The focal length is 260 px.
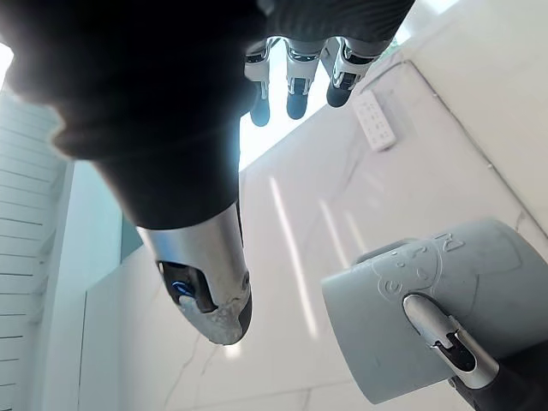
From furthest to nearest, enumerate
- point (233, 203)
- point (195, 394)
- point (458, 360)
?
point (195, 394), point (458, 360), point (233, 203)

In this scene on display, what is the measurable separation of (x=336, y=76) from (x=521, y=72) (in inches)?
23.89

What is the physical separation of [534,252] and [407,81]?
841 mm

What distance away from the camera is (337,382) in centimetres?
66.9

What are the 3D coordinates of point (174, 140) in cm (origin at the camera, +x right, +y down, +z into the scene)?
(-1.8, -1.4, 5.0)

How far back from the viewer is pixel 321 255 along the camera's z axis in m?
0.787

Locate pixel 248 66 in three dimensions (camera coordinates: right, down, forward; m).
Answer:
(-0.009, -0.074, 0.129)

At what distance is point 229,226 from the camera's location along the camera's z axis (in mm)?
69

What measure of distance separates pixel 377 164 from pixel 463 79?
272 mm

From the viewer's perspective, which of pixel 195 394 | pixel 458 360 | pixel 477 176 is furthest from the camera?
pixel 195 394

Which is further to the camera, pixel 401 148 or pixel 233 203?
pixel 401 148

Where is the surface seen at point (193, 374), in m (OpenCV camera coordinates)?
(-0.268, 0.581, 0.946)

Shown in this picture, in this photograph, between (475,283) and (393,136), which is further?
(393,136)

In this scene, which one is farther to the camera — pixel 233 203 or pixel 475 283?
pixel 475 283

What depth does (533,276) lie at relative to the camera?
0.121m

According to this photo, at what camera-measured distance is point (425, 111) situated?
0.736 m

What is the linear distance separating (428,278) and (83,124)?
0.158 metres

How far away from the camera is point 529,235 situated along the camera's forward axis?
532 mm

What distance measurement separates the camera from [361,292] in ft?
0.497

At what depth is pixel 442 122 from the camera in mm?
701

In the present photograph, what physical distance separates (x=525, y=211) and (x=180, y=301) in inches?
29.32

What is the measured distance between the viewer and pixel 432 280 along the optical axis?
5.40 inches

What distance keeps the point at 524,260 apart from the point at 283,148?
90.1 centimetres
